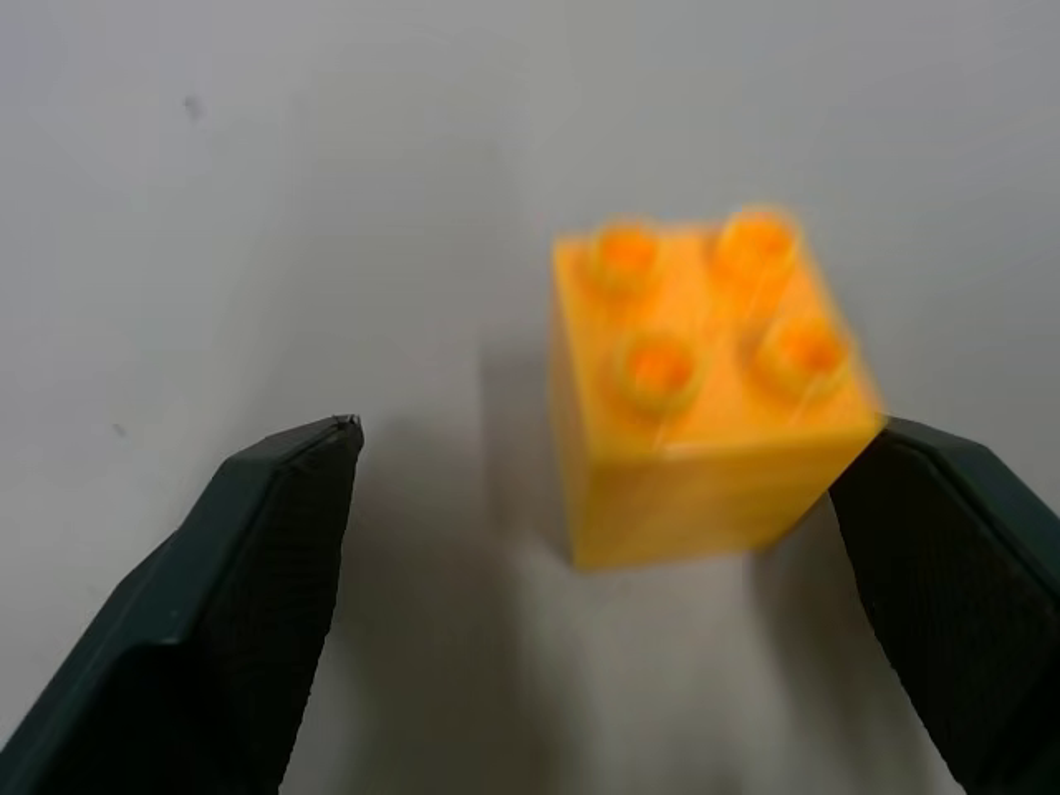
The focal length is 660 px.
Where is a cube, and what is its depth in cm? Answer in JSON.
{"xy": [704, 390], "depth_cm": 7.1}
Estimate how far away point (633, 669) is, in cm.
8.8
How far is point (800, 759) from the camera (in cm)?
8.2
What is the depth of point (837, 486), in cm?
8.6
